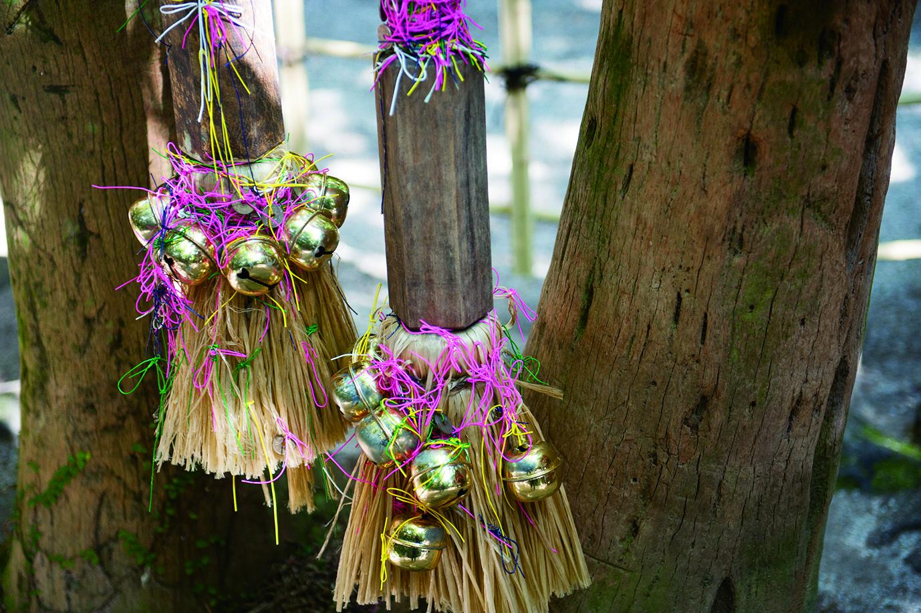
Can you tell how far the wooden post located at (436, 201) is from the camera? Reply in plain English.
Seen from the camera, the wooden post located at (436, 201) lies at a depth of 1.30 m.

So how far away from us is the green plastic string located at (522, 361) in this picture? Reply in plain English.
The green plastic string located at (522, 361) is at a depth of 1.44 m.

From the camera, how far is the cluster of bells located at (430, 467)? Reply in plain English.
The camera depth at the cluster of bells located at (430, 467) is 1.32 m.

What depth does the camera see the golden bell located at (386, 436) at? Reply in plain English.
The distance from the camera to the golden bell located at (386, 436) is 1.34 m.

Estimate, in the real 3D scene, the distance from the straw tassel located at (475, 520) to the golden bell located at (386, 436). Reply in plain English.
In the real scene, the straw tassel located at (475, 520) and the golden bell located at (386, 436) are separated by 0.14 m, point to point.

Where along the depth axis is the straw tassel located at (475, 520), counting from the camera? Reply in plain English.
The camera depth at the straw tassel located at (475, 520) is 1.38 m.

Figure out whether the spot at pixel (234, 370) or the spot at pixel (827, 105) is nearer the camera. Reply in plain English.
The spot at pixel (827, 105) and the spot at pixel (234, 370) differ in depth, and the closer of them is the spot at pixel (827, 105).

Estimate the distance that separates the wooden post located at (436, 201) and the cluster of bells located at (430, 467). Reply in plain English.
A string stretched from the wooden post located at (436, 201) to the cluster of bells located at (430, 467) would measure 0.27 m.

